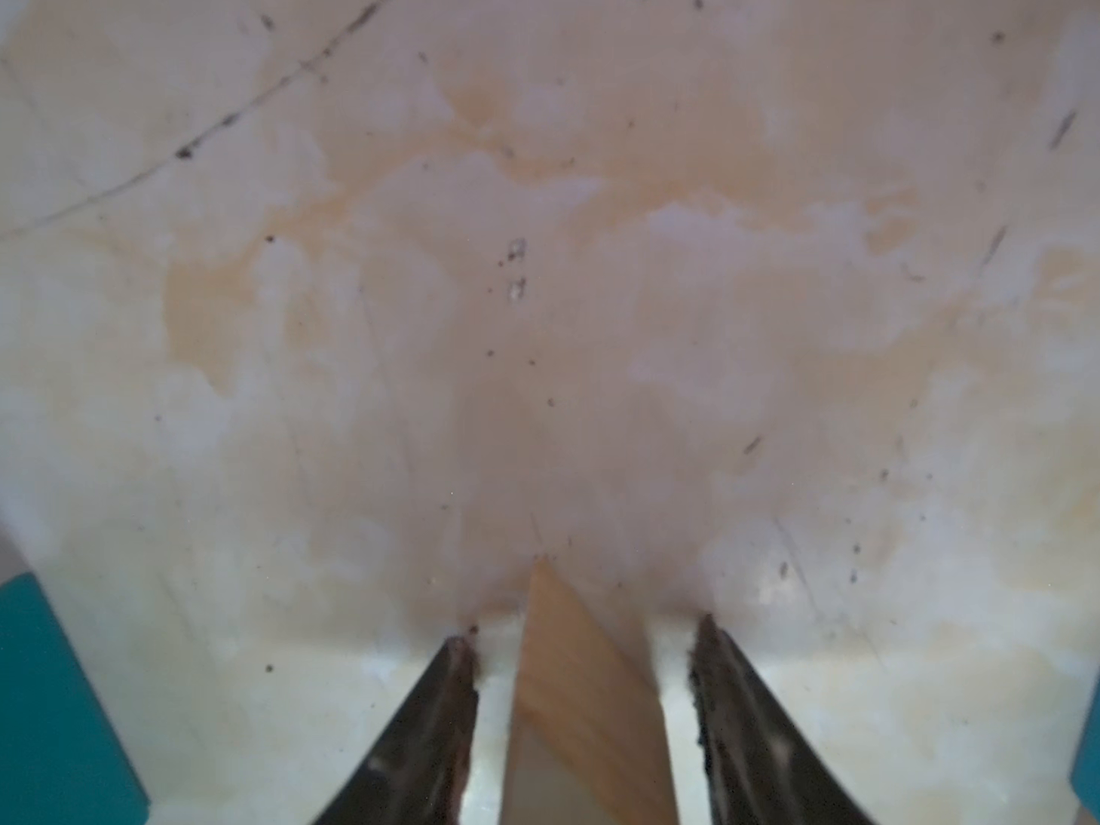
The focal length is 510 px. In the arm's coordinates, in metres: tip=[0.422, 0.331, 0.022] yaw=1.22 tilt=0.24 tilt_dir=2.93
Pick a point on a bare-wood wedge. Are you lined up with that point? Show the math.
Bare-wood wedge: pixel (584, 720)
Going straight down, the gripper lands at: (587, 662)
Gap right in the picture ≈ 0.000 m
Gap up in the picture ≈ 0.000 m
Picture right, in the arm's axes = (cos(yaw), sin(yaw)) = (cos(1.22), sin(1.22)) = (0.344, 0.939)
Picture up, in the arm's axes = (-sin(yaw), cos(yaw)) = (-0.939, 0.344)
Move = gap right · picture right + gap up · picture up = 0.000 · (0.344, 0.939) + 0.000 · (-0.939, 0.344) = (0.000, 0.000) m
Goal = tip + move = (0.422, 0.331) + (0.000, 0.000) = (0.422, 0.331) m
Distance to move = √(0.000² + 0.000²) = 0.000 m
Lined up (within 0.02 m)? 0.000 < 0.02, so yes
